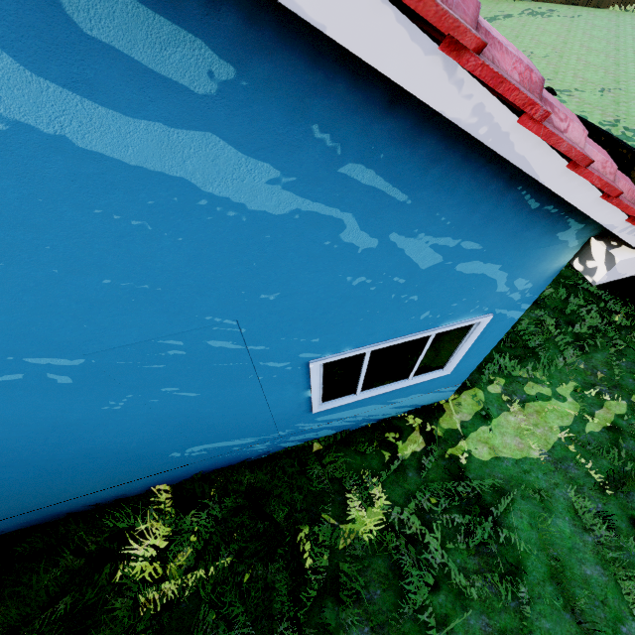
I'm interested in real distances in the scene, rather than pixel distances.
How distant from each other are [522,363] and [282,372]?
5.35m

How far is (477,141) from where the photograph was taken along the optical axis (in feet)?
5.39

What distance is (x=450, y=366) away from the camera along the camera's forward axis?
4277 millimetres

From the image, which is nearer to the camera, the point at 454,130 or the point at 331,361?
the point at 454,130

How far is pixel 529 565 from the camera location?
4.42 m

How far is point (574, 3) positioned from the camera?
73.9 feet

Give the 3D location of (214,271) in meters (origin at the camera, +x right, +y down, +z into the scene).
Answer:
(-0.59, -0.27, 1.83)

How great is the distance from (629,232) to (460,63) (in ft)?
6.91

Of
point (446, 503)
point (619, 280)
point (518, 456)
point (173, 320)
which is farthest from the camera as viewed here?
point (619, 280)

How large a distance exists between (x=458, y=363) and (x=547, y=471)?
8.72 feet

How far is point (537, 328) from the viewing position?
20.8ft

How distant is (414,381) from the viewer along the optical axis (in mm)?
4336

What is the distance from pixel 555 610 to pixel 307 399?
4.32 metres

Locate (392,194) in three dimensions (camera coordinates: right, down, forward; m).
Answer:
(0.41, -0.68, 1.76)

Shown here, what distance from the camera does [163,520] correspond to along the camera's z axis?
467cm

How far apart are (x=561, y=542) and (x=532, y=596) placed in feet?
2.86

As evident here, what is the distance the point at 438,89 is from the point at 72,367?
8.45ft

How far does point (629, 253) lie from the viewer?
258 cm

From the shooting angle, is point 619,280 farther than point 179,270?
Yes

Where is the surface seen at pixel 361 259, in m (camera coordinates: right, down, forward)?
(0.29, -0.38, 2.11)

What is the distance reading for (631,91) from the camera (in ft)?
45.2

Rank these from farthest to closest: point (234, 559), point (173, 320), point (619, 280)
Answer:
point (619, 280), point (234, 559), point (173, 320)

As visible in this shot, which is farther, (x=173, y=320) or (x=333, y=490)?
(x=333, y=490)
